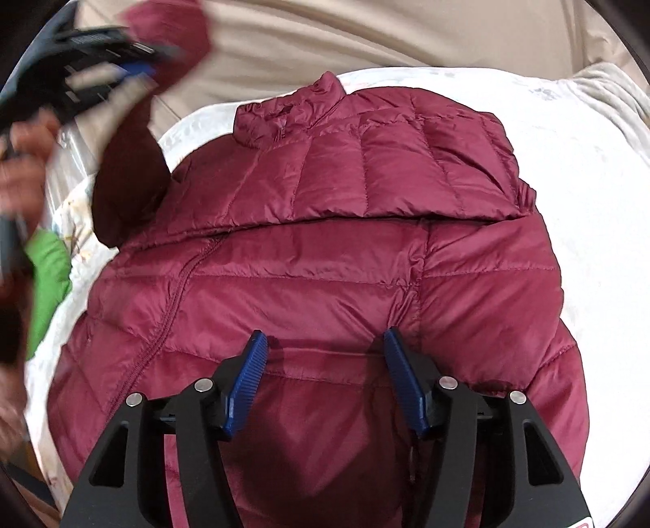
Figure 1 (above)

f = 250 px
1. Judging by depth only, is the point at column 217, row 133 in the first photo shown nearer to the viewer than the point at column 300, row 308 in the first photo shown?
No
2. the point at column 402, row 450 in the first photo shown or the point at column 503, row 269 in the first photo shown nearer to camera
Pretty sure it's the point at column 402, row 450 in the first photo shown.
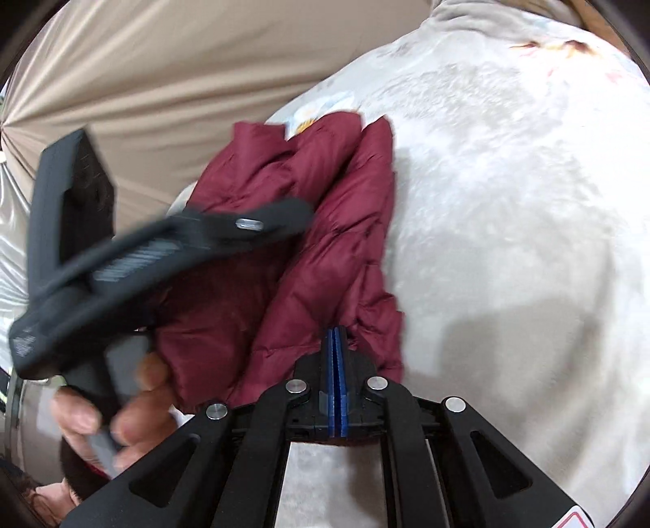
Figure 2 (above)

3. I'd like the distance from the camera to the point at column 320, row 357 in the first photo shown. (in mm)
It's about 120 mm away.
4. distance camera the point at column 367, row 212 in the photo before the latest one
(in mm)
142 mm or so.
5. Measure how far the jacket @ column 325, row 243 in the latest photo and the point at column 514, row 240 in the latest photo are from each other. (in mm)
The distance is about 113 mm.
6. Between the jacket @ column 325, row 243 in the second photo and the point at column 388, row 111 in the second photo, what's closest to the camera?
That's the jacket @ column 325, row 243 in the second photo.
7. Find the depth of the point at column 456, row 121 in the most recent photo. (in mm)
About 192 mm from the camera.
